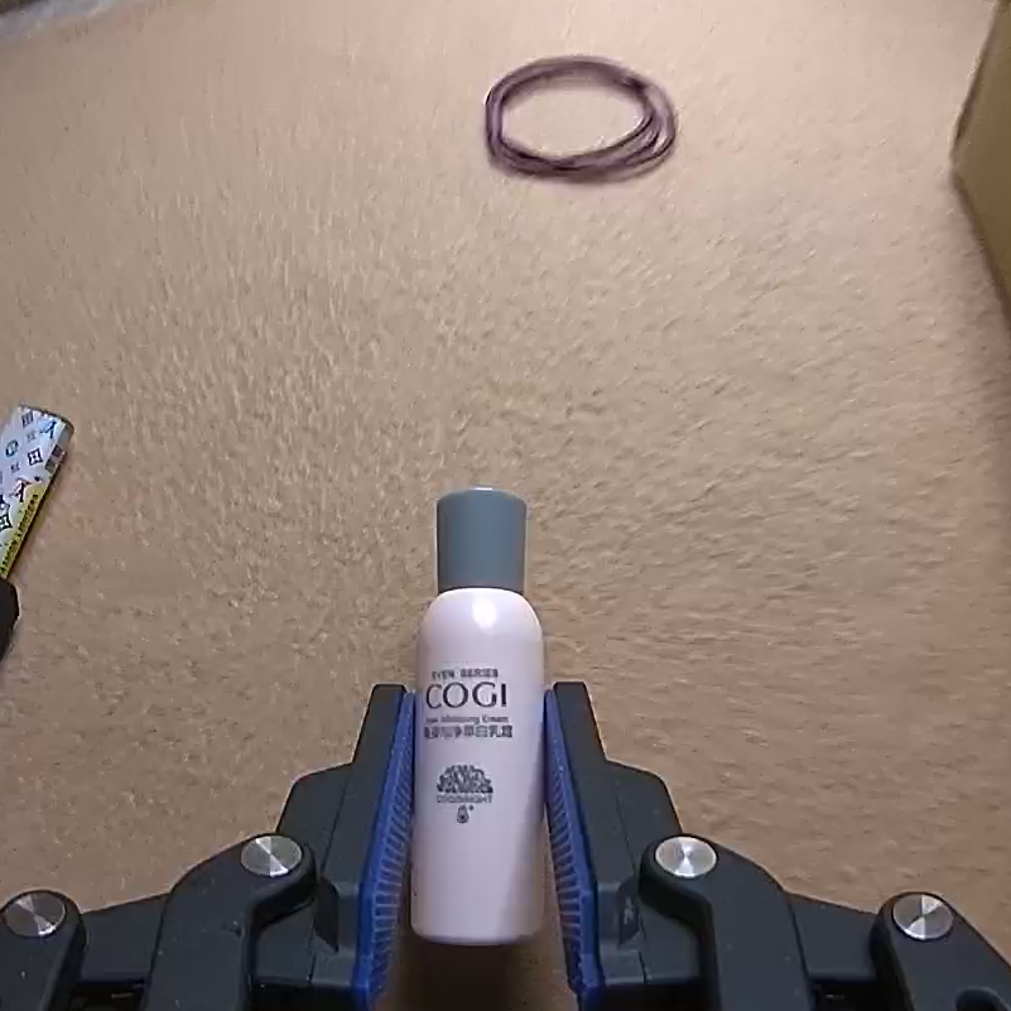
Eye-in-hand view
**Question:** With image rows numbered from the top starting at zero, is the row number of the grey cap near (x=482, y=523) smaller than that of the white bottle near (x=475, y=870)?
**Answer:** Yes

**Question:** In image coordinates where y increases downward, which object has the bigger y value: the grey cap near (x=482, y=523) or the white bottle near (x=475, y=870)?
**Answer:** The white bottle

